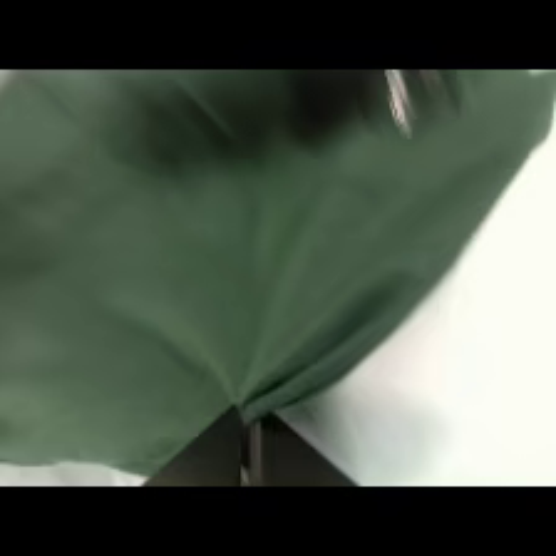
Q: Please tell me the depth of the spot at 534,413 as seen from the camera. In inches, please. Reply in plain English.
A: The camera sees the spot at 534,413 at a depth of 12.2in.
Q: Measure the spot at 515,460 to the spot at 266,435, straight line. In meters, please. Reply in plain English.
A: The distance separating the spot at 515,460 and the spot at 266,435 is roughly 0.219m.
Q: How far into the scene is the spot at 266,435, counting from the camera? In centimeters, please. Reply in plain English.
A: The camera sees the spot at 266,435 at a depth of 16.3cm.
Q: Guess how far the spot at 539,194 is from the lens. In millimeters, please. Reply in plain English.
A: The spot at 539,194 has a depth from the camera of 289mm.
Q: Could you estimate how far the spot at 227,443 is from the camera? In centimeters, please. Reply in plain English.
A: Relative to the camera, the spot at 227,443 sits at a depth of 15.7cm.
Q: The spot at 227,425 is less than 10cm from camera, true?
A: no
